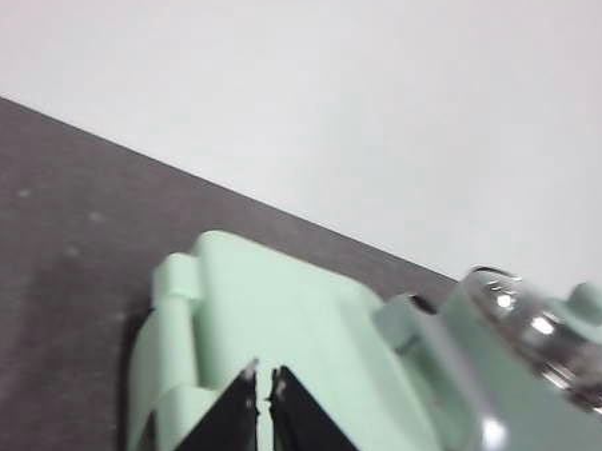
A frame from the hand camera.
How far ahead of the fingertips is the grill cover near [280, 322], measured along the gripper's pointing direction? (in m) Roughly 0.231 m
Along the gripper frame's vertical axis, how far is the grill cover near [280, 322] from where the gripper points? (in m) 0.108 m down
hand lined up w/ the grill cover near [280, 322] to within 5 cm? No
